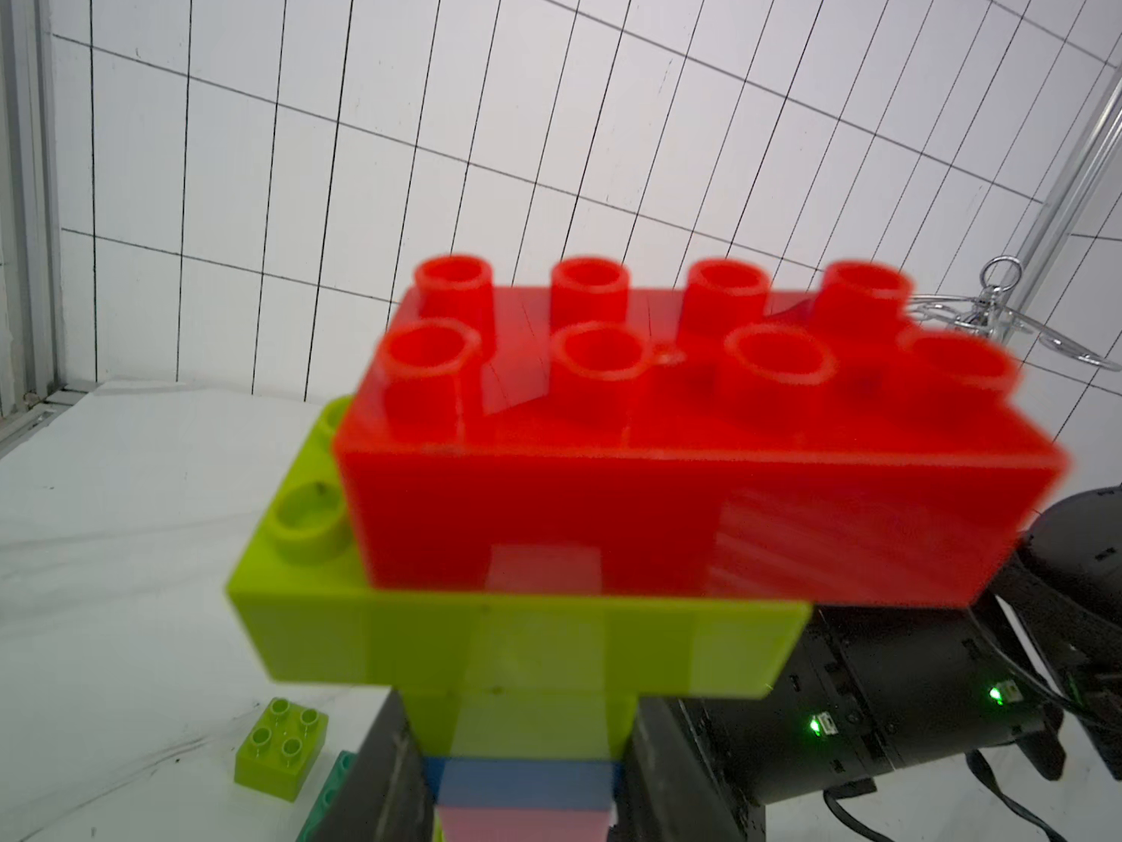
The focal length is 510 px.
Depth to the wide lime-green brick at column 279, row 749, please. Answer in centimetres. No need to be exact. The camera sees the wide lime-green brick at column 279, row 749 at a depth of 24 cm.
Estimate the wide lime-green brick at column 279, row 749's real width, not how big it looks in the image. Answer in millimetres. The real-world width of the wide lime-green brick at column 279, row 749 is close to 32 mm.
